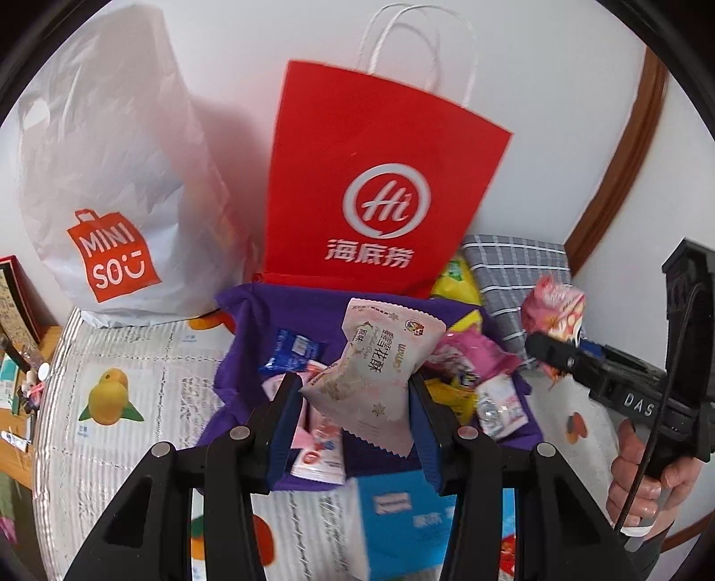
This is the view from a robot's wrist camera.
Operator: Estimate the distance that separates the blue box @ (x=402, y=514) and the red paper bag @ (x=380, y=179).
(A) 0.270 metres (B) 0.430 metres (C) 0.683 metres
Robot: (A) 0.270 metres
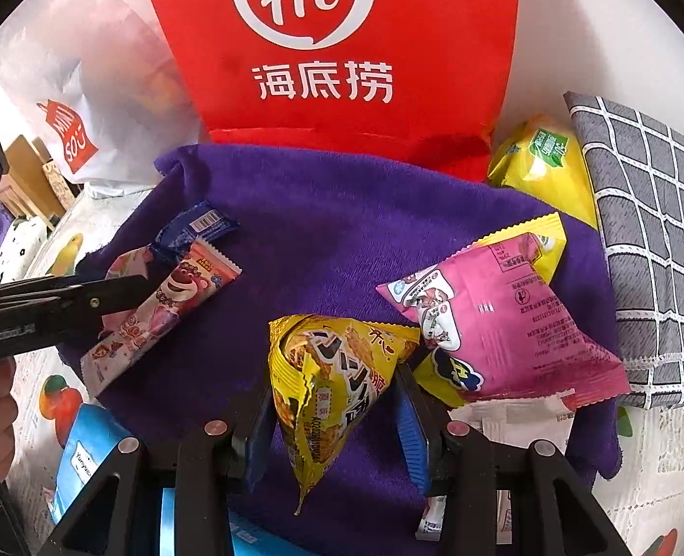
Operator: Estimate the distance that separates the red paper bag @ (x=331, y=60) and the pink bag @ (x=502, y=333).
(A) 0.085 metres (B) 0.163 metres
Robot: (B) 0.163 metres
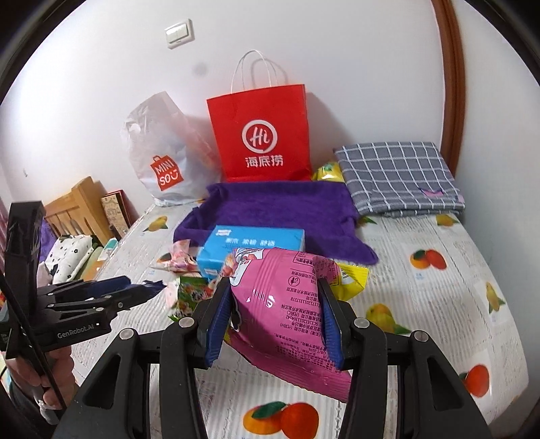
Operator: Estimate the distance that separates the pink snack bag @ (x=287, y=304) and the blue packet @ (x=247, y=241).
(A) 0.221 metres (B) 0.130 metres (C) 0.377 metres
Robot: (A) 0.221 metres
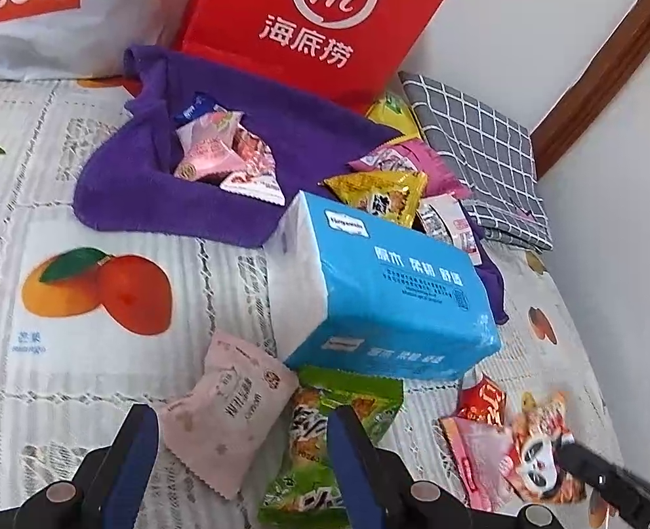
Operator: Estimate the distance that separates the pale pink packet @ (x=229, y=420) and the blue tissue pack @ (x=387, y=289).
(A) 0.105 metres (B) 0.026 metres (C) 0.052 metres
Robot: (A) 0.105 metres
